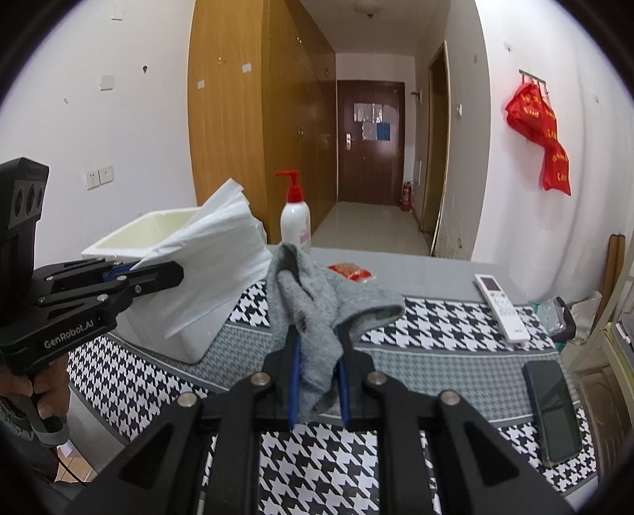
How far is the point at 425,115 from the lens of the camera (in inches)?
88.20

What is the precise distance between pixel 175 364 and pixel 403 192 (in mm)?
3742

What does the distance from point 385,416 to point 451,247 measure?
1.801 metres

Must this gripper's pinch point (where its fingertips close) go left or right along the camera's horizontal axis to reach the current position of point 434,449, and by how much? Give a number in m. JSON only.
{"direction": "right", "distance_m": 0.036}

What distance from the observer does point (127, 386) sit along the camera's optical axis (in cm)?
22.2

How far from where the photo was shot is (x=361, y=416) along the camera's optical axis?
0.215 ft

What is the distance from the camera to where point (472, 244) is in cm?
118.4

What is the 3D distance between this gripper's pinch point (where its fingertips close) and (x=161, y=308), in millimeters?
120

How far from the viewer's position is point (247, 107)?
117.7cm

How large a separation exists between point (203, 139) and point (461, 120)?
69.66 inches

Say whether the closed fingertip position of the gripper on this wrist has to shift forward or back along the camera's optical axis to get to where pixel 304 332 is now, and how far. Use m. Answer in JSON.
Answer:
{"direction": "back", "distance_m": 0.023}

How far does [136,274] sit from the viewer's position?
12.7 centimetres

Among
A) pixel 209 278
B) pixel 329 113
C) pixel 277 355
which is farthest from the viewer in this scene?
pixel 329 113

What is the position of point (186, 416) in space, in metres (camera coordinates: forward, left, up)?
(0.056, 0.040, -0.045)

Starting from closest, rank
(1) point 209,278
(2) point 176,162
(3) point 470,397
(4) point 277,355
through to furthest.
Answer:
(4) point 277,355 < (1) point 209,278 < (3) point 470,397 < (2) point 176,162

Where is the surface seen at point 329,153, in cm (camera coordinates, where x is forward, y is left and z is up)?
(309.0, -17.2, 161.5)

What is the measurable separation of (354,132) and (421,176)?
130.6 centimetres

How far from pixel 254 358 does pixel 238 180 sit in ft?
4.619

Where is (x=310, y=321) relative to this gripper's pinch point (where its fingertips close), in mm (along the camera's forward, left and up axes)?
(-24, 4, 14)

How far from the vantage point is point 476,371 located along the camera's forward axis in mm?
244

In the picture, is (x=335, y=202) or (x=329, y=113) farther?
(x=335, y=202)

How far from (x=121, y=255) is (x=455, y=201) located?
1.827 meters

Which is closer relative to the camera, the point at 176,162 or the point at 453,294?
the point at 453,294

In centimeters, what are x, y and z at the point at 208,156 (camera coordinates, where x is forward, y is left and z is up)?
(139.2, 73.3, 76.2)

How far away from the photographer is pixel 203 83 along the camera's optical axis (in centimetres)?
112.0

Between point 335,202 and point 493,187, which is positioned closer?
point 493,187

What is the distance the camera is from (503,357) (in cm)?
25.3
